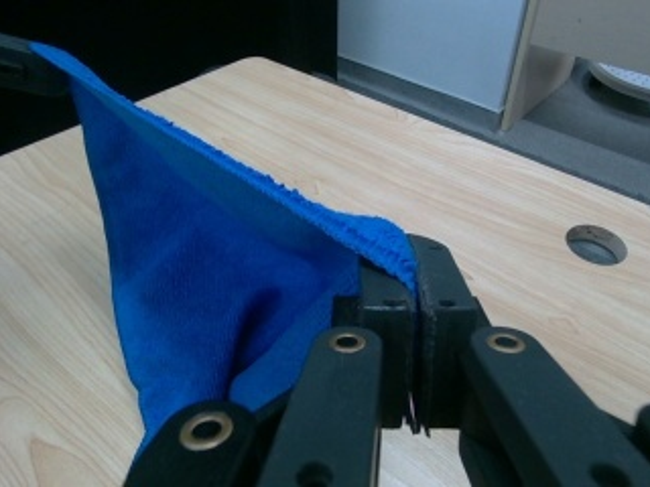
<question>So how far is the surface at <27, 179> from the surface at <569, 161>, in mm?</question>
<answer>Approx. 1483 millimeters.</answer>
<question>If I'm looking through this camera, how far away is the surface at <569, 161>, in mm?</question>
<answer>Approx. 1418 millimeters.</answer>
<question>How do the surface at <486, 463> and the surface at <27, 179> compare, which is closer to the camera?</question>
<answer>The surface at <486, 463>.</answer>
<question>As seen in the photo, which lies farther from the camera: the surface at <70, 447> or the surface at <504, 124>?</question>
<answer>The surface at <504, 124>.</answer>
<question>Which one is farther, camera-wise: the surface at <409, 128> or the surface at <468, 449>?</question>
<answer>The surface at <409, 128>.</answer>
